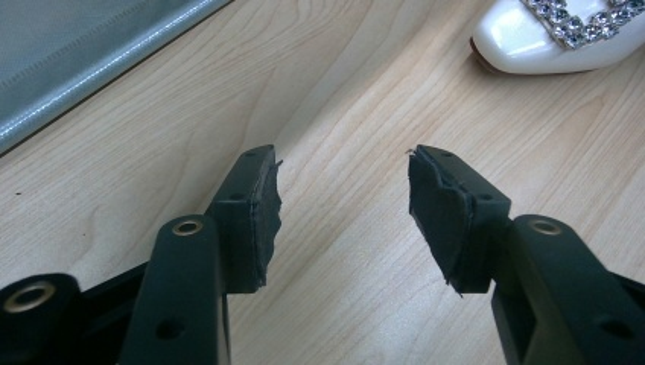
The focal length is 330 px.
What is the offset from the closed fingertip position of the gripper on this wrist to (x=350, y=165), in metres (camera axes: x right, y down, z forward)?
(0.009, -0.004, 0.056)

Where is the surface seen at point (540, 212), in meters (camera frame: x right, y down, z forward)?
(0.111, 0.015, 0.167)

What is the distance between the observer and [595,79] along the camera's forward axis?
0.638 feet

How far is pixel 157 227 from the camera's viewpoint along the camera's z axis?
14.6cm

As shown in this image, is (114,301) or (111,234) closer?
(114,301)

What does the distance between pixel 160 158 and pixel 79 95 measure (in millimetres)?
48

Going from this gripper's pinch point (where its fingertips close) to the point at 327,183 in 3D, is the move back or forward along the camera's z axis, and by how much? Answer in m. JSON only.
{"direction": "forward", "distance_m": 0.052}

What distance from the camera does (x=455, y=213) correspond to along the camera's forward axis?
83 mm

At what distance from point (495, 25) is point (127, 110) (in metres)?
0.18

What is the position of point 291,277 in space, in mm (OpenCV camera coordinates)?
(-14, 42, 146)

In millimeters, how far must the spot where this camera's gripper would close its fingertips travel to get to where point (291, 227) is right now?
54

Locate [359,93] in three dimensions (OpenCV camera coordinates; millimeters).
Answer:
(20, -47, 176)

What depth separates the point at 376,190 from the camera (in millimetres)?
161

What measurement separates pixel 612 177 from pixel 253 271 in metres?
0.20

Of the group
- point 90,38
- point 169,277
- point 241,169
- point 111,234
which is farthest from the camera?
point 90,38

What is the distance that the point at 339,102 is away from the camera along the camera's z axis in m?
0.17

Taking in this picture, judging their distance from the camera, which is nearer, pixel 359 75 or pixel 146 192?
pixel 146 192

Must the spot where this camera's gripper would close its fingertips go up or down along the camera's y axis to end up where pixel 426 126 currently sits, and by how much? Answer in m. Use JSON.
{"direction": "up", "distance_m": 0.025}

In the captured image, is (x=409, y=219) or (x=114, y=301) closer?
(x=114, y=301)

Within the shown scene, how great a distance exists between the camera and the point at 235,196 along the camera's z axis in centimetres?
8.2

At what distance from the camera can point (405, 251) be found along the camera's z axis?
154mm

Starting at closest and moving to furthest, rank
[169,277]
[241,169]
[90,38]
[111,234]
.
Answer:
[169,277]
[241,169]
[111,234]
[90,38]

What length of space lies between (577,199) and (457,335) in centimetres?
9.7

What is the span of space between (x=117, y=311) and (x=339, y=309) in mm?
96

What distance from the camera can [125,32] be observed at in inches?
6.54

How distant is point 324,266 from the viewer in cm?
14.9

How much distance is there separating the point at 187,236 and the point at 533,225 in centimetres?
7.7
